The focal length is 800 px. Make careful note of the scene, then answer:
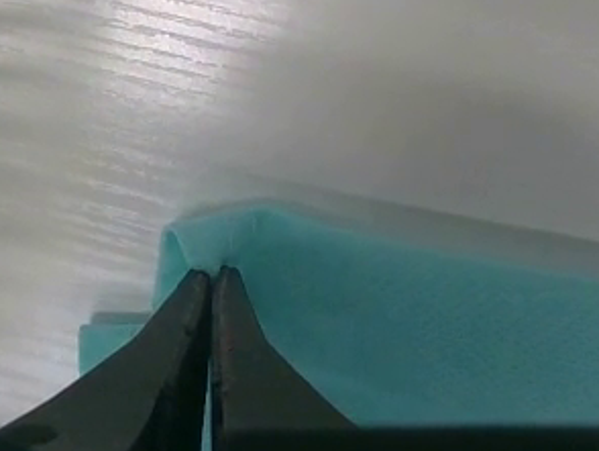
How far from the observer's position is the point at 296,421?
8.0 cm

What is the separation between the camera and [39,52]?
0.15 meters

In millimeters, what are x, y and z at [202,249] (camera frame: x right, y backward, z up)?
(-19, -159, -5)

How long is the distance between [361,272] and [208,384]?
0.07 meters

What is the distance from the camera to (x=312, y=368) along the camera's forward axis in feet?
0.54

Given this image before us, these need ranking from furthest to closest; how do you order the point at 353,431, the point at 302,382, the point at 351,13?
the point at 351,13 > the point at 302,382 > the point at 353,431

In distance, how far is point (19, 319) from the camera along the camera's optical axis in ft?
0.55

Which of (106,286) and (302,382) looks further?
(106,286)

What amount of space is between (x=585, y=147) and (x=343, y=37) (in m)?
0.05

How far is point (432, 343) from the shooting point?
0.16 meters

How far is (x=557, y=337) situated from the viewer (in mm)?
161

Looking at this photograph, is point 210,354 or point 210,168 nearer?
point 210,354

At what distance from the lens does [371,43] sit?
0.15m

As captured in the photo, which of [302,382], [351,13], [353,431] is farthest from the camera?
[351,13]

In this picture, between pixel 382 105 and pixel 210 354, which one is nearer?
pixel 210 354

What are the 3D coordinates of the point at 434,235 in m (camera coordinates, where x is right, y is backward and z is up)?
(0.026, -0.157, -0.002)

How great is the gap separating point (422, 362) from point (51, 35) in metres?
0.10

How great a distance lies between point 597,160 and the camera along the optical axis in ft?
0.50

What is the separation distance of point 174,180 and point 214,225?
12mm

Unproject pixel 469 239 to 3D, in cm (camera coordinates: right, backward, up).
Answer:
(3.2, -15.7, -0.3)

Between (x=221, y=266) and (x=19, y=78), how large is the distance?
2.13 inches

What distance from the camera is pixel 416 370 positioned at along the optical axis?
164 mm
